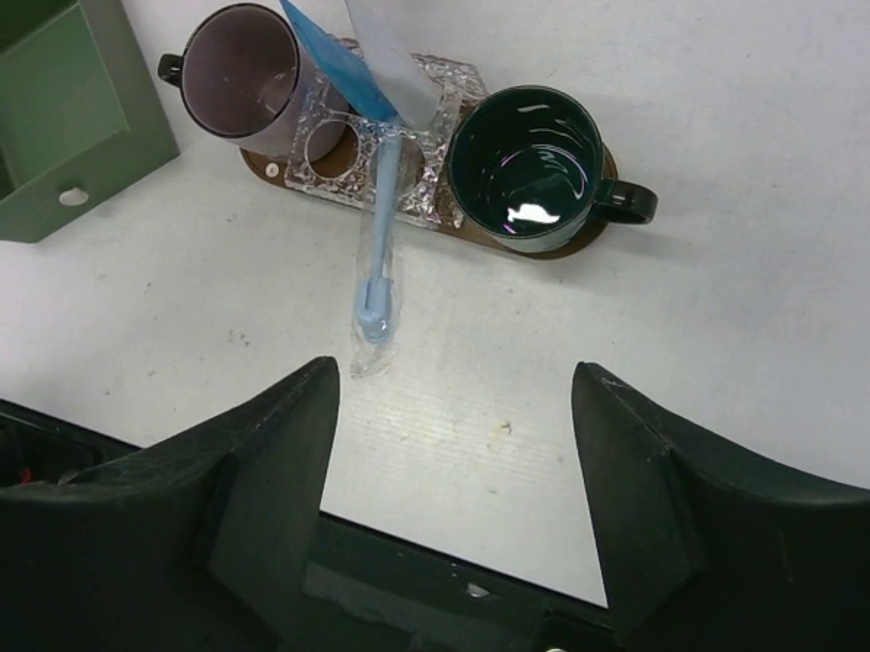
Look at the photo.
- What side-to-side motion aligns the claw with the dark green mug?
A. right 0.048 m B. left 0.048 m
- A
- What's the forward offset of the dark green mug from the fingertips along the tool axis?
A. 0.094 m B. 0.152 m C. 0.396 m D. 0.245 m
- D
